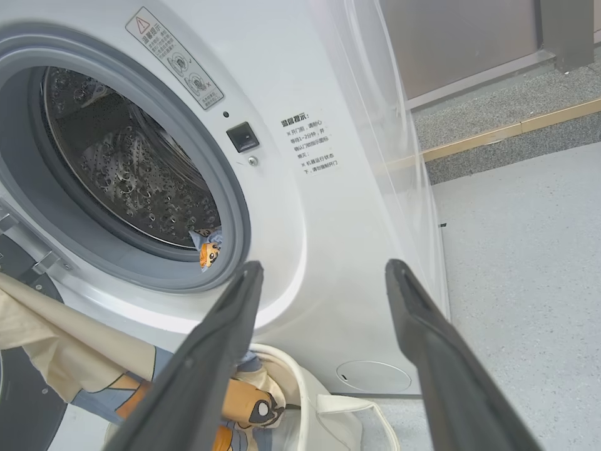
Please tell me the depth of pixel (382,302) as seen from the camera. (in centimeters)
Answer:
Approx. 32.8 centimeters
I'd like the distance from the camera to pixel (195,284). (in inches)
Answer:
Approx. 17.2 inches
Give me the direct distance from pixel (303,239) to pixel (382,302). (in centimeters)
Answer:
Approx. 11.3 centimeters
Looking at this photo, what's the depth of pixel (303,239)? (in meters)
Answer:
Approx. 0.305 meters
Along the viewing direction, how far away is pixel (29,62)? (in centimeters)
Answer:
Approx. 27.9 centimeters
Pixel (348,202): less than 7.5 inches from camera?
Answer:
Nope
